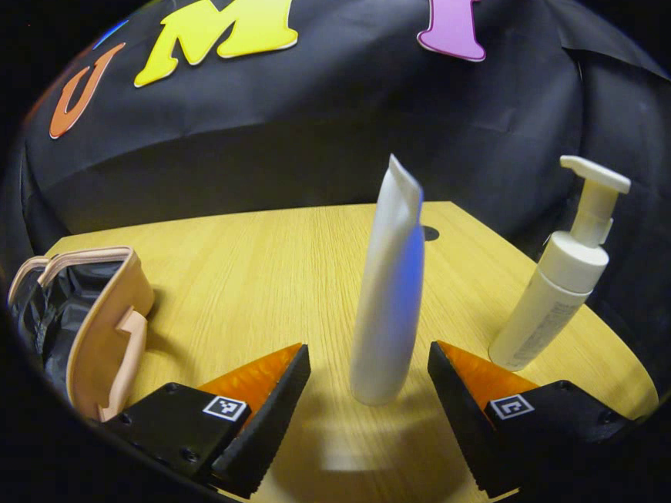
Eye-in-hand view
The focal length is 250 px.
Looking through the camera, the white pump bottle at 561,273 is about 9 cm away.
The camera depth at the white tube at 387,296 is 9 cm.
The depth of the table at 252,273 is 29 cm.
The front-to-back separation from the surface at 568,310 back to the black cloth wall at 313,119 is 25 cm.
Depth comparison of the surface at 461,336 and the surface at 201,122: the farther is the surface at 201,122.
From the viewpoint of this photo, the surface at 202,317 is 22 cm away.
Of the surface at 441,182 and the surface at 190,373, the more remote from the camera is the surface at 441,182.
The surface at 391,152 sits 39 cm from the camera.
